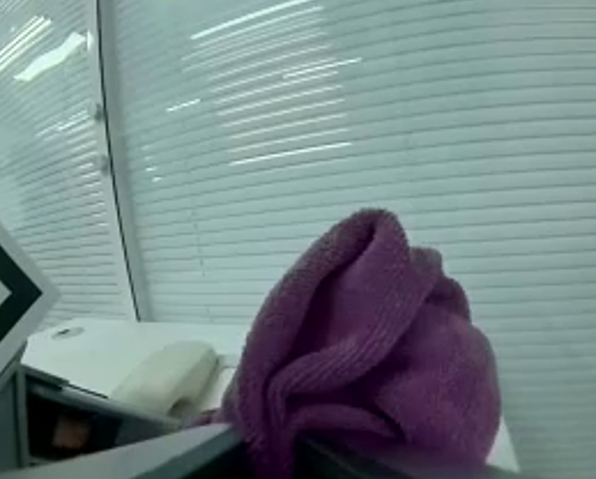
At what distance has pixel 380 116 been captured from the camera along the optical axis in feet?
1.601

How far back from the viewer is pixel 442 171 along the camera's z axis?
1.556ft

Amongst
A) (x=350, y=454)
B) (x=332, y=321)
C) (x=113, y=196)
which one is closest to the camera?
(x=350, y=454)

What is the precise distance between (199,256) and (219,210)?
0.328 feet

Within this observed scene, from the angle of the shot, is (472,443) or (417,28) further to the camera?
(417,28)

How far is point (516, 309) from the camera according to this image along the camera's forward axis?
468 mm

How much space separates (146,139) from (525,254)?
0.675 m

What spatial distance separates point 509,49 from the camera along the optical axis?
41.6 cm

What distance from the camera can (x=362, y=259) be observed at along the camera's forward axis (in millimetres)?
97

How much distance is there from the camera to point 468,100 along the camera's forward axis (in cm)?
44.7

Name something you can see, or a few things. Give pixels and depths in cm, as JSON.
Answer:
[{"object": "cloth", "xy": [357, 346], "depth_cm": 8.9}]

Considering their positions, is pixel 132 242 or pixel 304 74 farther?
pixel 132 242

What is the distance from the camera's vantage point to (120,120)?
63.1 centimetres

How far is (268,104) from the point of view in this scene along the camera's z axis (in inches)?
21.12

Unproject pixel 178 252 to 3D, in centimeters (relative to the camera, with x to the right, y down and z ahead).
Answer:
(-22.9, 2.4, 64.0)

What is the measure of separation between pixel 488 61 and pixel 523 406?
52.1cm

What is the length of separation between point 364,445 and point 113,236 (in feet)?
2.275

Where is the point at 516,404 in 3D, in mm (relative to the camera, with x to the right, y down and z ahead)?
(352, 259, 480)
